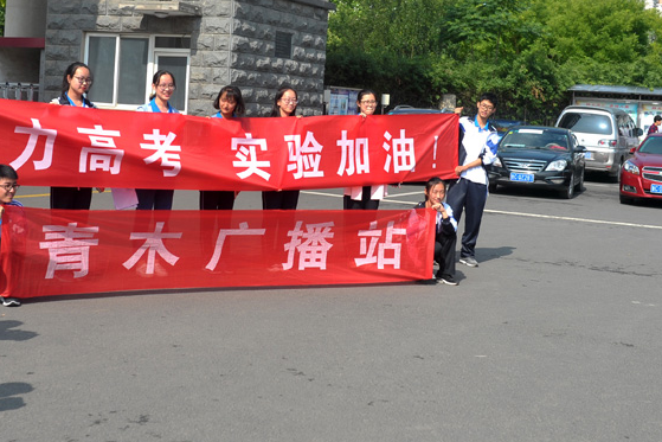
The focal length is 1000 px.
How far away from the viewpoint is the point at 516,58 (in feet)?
130

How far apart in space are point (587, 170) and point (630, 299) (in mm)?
19691

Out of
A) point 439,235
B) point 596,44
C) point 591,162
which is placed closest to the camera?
point 439,235

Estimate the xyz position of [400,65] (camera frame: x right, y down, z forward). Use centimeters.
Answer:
(259, -575, 3690)

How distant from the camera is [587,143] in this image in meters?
27.2

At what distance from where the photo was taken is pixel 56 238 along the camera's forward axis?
802 centimetres

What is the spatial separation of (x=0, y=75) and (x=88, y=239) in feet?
62.0

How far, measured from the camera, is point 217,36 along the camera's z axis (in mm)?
20268

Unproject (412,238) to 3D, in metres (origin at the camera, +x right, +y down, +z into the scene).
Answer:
(0.77, 0.17, 9.47)

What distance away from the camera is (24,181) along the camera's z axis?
8.16 m

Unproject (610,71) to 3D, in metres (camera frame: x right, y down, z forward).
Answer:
(11.89, -6.35, 41.99)

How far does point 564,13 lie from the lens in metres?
59.4

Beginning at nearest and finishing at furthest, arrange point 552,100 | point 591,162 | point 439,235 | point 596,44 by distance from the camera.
point 439,235
point 591,162
point 552,100
point 596,44

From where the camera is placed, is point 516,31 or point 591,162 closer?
point 591,162

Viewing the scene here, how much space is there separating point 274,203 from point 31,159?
7.13 feet

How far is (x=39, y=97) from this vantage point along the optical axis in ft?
73.2

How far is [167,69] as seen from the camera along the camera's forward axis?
2141cm

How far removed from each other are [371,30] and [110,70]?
23485 mm

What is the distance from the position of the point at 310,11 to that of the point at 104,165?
15.0m

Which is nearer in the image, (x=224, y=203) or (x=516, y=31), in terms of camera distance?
(x=224, y=203)

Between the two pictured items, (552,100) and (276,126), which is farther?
(552,100)

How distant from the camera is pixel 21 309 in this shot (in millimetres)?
7647

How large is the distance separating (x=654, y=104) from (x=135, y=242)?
3011cm
